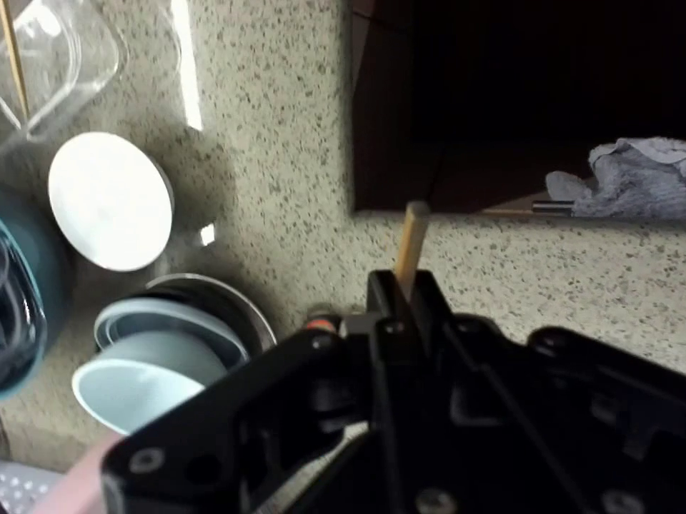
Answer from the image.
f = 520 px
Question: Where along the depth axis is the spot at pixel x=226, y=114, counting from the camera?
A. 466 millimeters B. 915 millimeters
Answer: A.

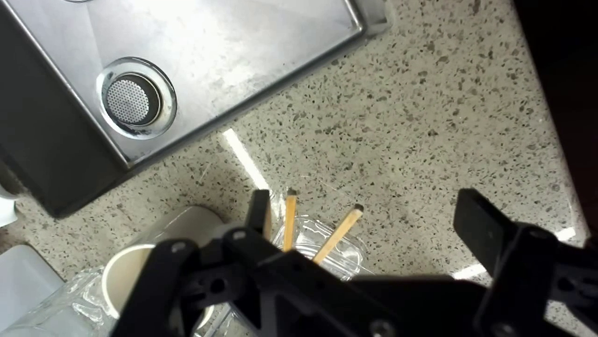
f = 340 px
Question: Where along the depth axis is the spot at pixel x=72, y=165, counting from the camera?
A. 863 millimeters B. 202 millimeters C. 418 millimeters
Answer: C.

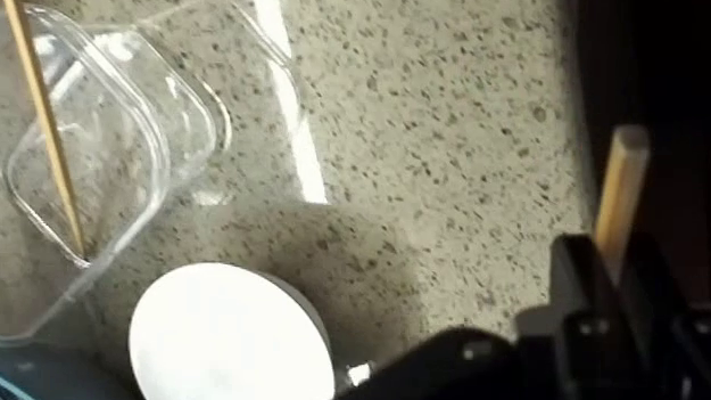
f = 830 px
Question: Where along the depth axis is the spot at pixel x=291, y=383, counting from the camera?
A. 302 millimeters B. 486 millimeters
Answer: B.

